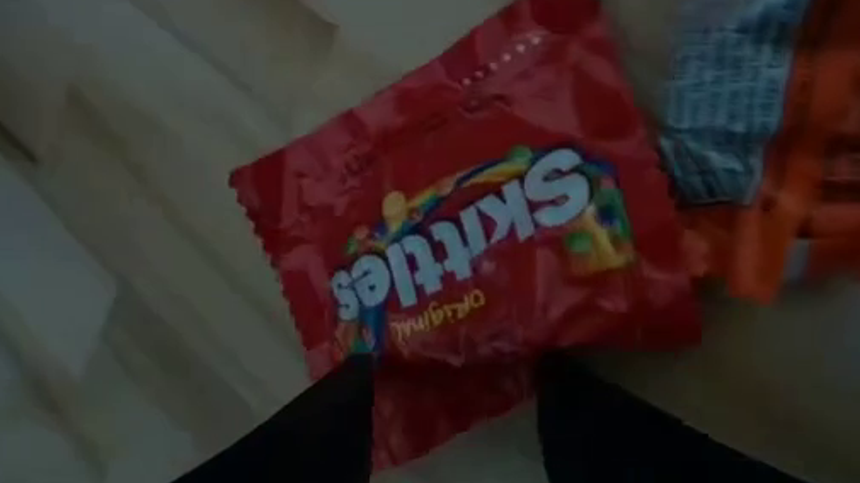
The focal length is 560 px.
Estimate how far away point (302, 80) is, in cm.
11.8
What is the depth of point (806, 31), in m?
0.069
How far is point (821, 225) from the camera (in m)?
0.072
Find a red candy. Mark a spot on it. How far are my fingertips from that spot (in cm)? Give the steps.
Where the fingertips would meet: pixel (459, 375), depth ≈ 10.9 cm
Red candy: pixel (464, 218), depth ≈ 8.9 cm
Forward = object depth - fingertip depth = 8.9 - 10.9 = -2.0 cm
Right of the fingertips ≈ -0.1 cm
Down from the fingertips ≈ -2.9 cm
Distance = √(forward² + right² + down²) = √((-2.0)² + (-0.1)² + (-2.9)²) = 3.5 cm
